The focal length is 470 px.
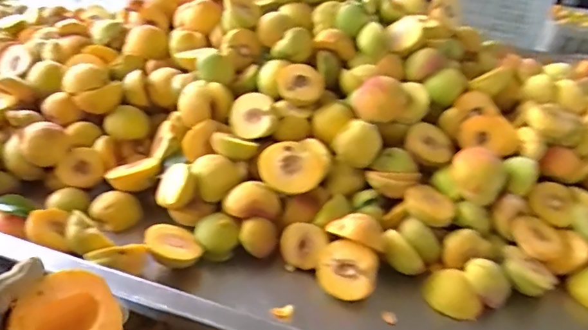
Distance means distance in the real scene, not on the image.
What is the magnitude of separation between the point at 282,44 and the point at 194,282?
0.364m

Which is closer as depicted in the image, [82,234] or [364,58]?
[82,234]

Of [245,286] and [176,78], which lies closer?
[245,286]

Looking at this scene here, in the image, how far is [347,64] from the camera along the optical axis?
28.71 inches

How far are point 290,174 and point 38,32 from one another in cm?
58.3

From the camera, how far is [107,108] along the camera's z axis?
0.695 metres

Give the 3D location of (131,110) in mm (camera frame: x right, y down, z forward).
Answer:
(-246, -83, 711)

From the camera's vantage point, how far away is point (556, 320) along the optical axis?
555mm

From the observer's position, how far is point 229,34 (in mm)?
733

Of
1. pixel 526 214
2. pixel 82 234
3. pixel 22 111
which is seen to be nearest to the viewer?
pixel 82 234

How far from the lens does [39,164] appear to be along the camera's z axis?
63.6cm

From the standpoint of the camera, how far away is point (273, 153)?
0.598m

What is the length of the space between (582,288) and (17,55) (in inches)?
34.63

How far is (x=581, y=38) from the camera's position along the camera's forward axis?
2.064m

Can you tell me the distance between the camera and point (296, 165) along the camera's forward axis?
0.592 m

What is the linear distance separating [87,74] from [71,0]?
999mm

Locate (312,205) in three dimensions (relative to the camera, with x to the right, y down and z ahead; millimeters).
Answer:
(25, 53, 614)

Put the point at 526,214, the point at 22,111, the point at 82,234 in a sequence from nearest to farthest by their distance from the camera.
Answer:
1. the point at 82,234
2. the point at 526,214
3. the point at 22,111

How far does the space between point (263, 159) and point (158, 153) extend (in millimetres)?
171

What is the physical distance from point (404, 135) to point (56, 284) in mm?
465

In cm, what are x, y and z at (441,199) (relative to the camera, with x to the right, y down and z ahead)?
(18.0, 4.3, 57.3)

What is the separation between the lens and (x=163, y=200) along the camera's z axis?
0.589 m

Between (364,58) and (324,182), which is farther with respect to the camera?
(364,58)
